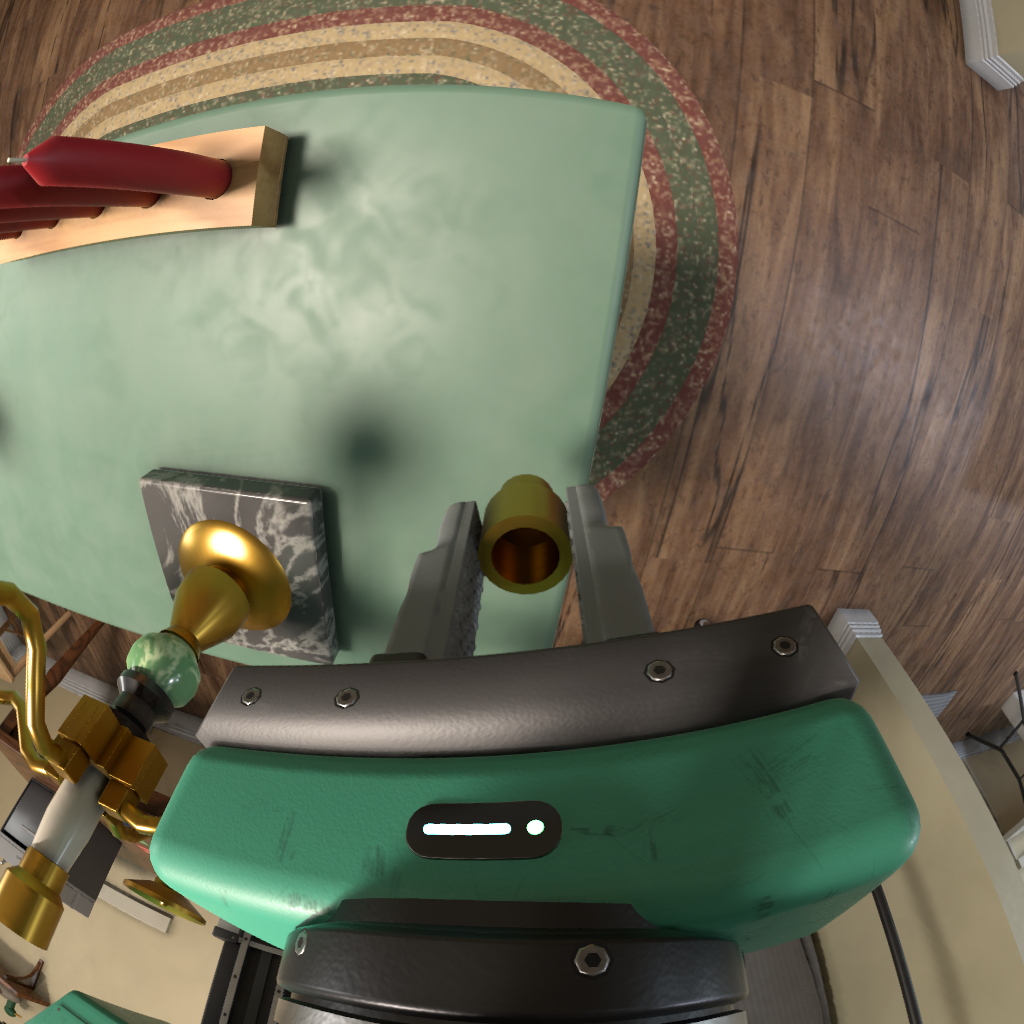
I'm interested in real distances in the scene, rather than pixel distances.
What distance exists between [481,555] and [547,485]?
0.042m

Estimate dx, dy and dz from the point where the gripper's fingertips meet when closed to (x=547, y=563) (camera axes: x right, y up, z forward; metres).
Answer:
(0.007, -0.014, -0.007)

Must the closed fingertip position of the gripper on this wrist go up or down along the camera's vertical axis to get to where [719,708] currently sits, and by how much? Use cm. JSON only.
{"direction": "down", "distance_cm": 2.5}

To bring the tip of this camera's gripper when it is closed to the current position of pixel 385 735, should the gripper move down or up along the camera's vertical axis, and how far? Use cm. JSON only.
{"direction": "down", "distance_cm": 3.1}

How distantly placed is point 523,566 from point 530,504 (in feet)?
0.082

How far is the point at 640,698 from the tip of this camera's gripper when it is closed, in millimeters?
104

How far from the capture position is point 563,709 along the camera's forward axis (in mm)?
66

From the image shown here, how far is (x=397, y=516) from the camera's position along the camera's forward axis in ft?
0.901

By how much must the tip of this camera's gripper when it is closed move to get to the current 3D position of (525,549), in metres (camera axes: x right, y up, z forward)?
(0.000, -0.011, 0.005)

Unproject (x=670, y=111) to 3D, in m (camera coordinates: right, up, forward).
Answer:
(0.324, 0.820, 0.722)

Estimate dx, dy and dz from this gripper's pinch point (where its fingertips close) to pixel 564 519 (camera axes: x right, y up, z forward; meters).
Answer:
(0.012, 0.000, -0.013)

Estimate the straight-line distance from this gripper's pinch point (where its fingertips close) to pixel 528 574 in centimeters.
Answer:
2.0

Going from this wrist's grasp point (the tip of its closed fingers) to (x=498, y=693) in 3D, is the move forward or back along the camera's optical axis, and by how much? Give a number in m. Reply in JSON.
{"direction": "back", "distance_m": 0.094}

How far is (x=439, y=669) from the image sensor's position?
7.7 cm

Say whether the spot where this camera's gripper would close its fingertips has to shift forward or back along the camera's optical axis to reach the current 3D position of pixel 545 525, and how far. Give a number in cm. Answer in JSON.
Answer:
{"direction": "back", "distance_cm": 2.3}

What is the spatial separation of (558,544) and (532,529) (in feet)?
0.081

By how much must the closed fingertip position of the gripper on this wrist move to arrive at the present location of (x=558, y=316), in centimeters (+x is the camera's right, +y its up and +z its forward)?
(1.8, 9.6, 5.5)

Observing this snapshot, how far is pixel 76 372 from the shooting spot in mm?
231

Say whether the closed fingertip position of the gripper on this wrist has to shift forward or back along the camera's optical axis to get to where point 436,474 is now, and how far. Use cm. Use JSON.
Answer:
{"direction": "forward", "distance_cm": 9.7}

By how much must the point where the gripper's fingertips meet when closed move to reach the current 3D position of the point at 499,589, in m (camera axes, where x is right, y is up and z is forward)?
(-0.012, -0.045, 0.132)
